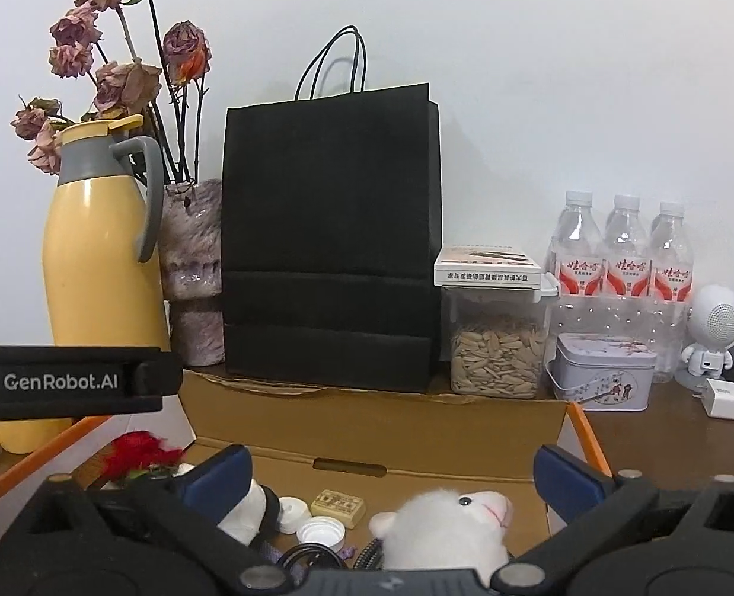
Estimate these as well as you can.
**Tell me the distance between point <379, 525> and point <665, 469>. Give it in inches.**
10.5 in

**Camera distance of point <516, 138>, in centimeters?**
50.2 cm

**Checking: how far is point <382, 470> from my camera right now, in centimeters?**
31.9 cm

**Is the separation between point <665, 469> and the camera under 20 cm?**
no

